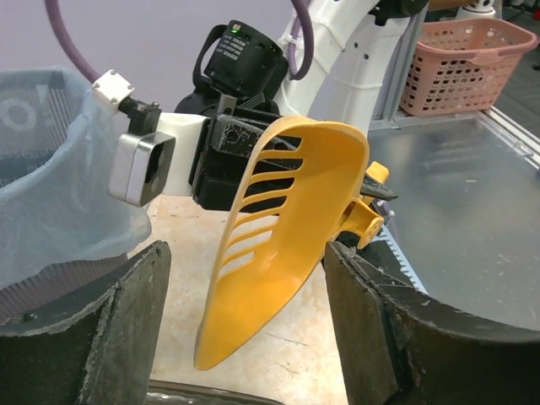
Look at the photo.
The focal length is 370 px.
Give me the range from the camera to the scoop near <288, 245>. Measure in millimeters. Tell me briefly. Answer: 204 mm or so.
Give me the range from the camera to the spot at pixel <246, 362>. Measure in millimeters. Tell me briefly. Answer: 467 mm or so.
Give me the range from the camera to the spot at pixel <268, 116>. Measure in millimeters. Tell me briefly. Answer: 266 mm or so.
